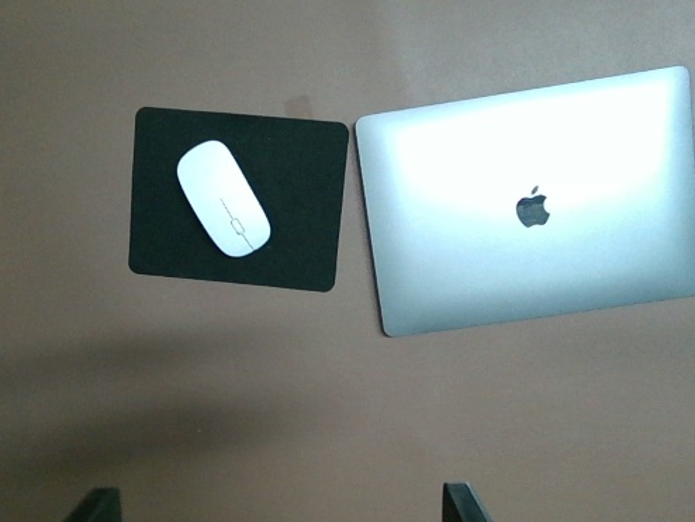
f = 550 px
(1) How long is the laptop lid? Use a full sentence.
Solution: The physical length of the laptop lid comes to roughly 30.3 centimetres.
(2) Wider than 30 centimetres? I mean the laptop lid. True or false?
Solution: False
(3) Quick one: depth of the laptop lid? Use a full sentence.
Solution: The laptop lid sits 50.7 centimetres from the camera.
